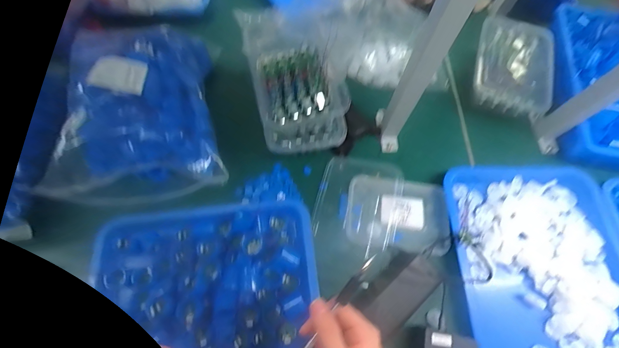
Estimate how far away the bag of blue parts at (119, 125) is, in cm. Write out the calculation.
Edge pixels: (41, 179), (227, 179)
Real size: about 31.8 cm
Size in pixels = 227 - 41 = 186 px
Focal length: about 280 px
Depth = focal length * real size / size in pixels = 280 * 31.8 / 186 = 47.9 cm
